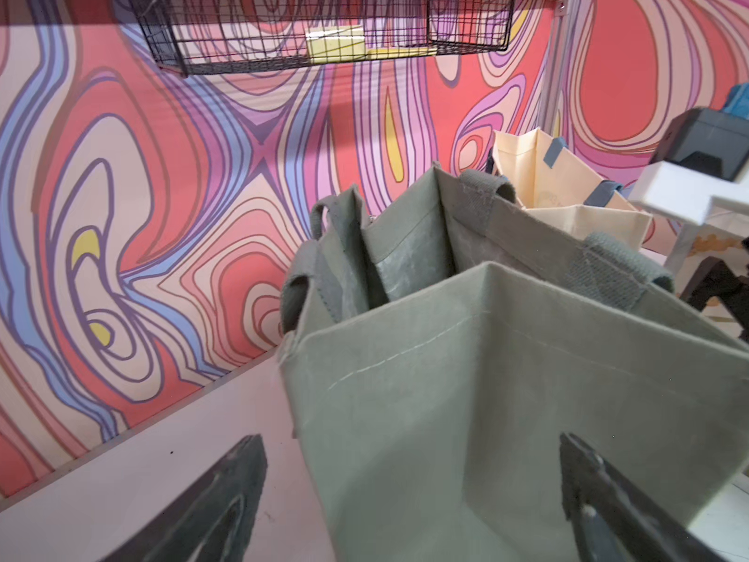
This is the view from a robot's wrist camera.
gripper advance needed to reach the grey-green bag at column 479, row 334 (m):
0.076
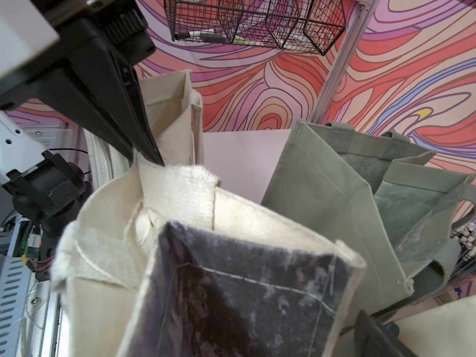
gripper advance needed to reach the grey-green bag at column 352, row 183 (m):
0.159
